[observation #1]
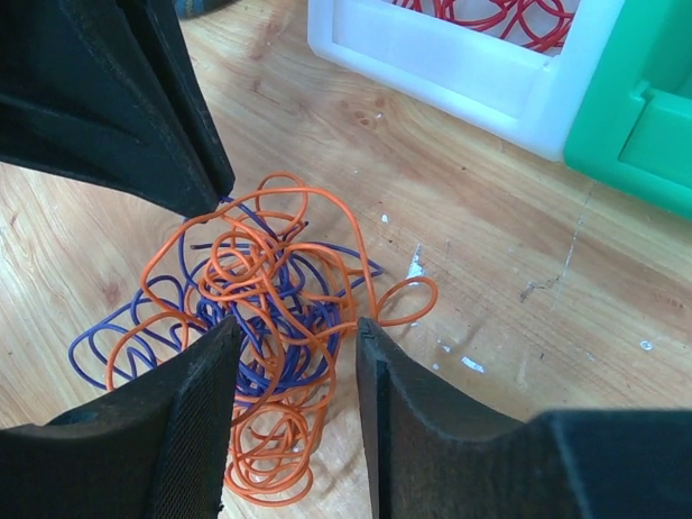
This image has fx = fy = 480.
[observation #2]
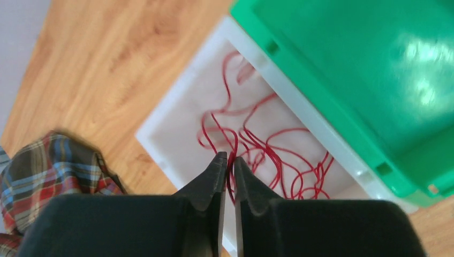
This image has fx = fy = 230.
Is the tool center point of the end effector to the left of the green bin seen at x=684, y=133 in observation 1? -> Yes.
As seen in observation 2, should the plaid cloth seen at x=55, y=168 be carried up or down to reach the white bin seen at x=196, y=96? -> Up.
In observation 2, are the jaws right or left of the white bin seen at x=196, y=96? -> Right.
